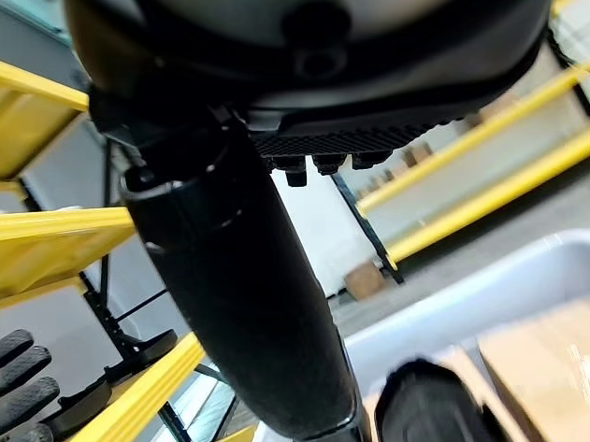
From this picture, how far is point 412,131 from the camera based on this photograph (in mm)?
68

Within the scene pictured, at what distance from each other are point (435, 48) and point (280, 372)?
0.267 feet

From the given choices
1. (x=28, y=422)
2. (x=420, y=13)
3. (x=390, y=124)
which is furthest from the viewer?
(x=28, y=422)

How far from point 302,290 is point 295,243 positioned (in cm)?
1.3

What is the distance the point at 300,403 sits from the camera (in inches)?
3.28

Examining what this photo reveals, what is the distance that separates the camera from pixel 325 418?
9.0 centimetres

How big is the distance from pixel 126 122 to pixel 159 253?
2.7cm

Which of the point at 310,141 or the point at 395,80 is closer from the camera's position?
the point at 395,80

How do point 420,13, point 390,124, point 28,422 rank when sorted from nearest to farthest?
point 420,13
point 390,124
point 28,422

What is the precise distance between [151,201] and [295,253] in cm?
3.4

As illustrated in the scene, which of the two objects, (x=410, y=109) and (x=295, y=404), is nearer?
(x=410, y=109)

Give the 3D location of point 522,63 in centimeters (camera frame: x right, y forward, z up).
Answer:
(4.2, 5.2, 2.9)

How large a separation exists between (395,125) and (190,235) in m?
0.05

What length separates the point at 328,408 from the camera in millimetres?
89

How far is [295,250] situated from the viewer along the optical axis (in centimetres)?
7.1

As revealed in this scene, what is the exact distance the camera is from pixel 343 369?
0.09 metres

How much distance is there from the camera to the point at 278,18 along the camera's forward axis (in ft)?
0.15

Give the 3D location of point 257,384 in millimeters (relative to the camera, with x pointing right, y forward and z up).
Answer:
(-11, 77, -46)

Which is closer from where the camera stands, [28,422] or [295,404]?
[295,404]

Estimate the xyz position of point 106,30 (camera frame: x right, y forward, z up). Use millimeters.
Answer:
(-32, 48, 32)

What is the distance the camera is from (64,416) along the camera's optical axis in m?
0.48

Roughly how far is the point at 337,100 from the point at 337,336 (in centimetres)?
6.9

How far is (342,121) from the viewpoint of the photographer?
6.2 cm
